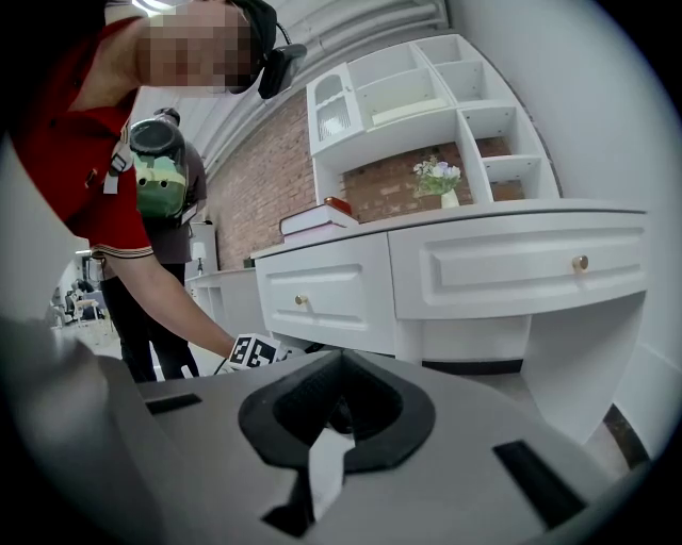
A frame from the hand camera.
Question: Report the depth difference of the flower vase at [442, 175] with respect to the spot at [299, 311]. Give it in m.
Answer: 0.116

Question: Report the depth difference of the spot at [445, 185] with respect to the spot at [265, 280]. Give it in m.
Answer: 0.099

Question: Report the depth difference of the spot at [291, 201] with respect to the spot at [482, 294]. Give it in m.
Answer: 1.073

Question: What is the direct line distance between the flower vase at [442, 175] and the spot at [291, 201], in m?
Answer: 1.130

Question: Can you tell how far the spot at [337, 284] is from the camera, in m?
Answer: 0.307

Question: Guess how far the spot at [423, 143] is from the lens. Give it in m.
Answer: 0.653

